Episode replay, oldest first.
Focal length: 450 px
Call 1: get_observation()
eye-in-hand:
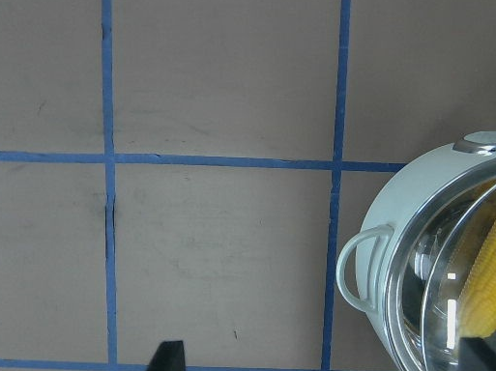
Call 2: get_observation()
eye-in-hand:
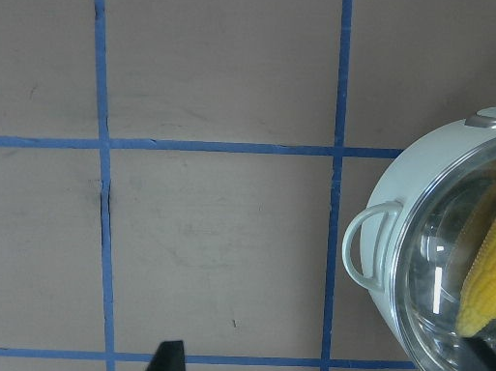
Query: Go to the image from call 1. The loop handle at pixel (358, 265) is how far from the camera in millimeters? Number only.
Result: 432
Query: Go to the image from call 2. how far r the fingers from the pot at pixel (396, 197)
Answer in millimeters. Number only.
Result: 225
